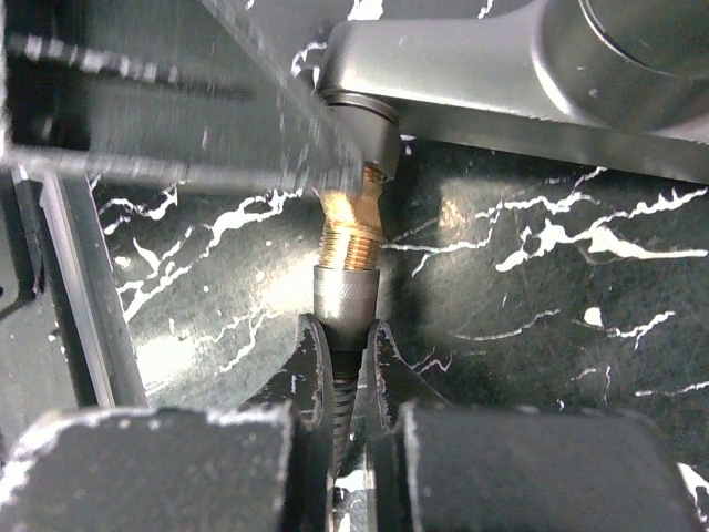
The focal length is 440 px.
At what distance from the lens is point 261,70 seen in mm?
106

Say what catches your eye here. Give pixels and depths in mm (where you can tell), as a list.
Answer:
- hose [341,382]
- worktop [532,334]: 154 mm
- brass fitting [351,233]: 130 mm

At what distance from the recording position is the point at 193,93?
0.10m

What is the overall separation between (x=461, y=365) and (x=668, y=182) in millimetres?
93

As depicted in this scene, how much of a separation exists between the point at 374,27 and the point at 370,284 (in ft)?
0.25

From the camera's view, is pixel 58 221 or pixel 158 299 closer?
pixel 158 299

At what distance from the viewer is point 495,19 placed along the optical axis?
121mm

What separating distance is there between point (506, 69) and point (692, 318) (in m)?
0.10

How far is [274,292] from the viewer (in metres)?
0.19

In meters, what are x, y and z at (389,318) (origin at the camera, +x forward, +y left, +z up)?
(0.172, -0.012, -0.019)

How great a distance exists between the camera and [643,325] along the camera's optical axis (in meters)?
0.14

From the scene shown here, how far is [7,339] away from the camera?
245mm

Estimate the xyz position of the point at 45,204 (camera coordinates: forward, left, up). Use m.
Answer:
(0.252, 0.184, 0.039)

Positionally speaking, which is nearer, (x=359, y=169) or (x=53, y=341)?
(x=359, y=169)

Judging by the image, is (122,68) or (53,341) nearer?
(122,68)

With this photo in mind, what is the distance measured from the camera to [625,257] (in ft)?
0.48

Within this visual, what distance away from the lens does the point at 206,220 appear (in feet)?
0.68
